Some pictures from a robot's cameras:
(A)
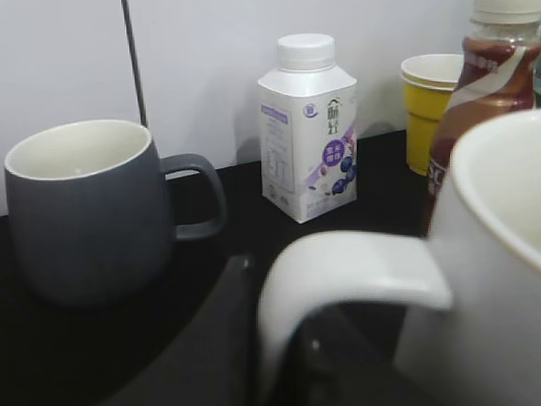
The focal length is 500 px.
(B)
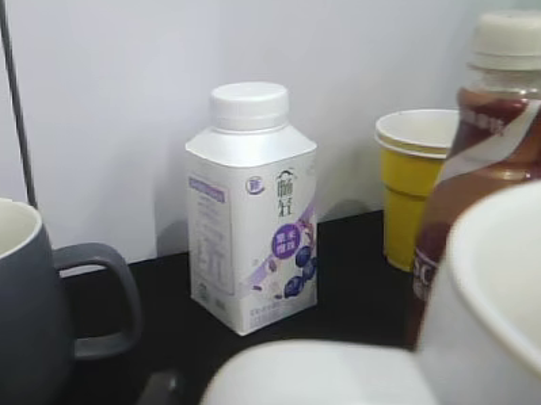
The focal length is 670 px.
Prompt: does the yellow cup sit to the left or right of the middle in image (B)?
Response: Right.

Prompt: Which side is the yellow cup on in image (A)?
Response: Right.

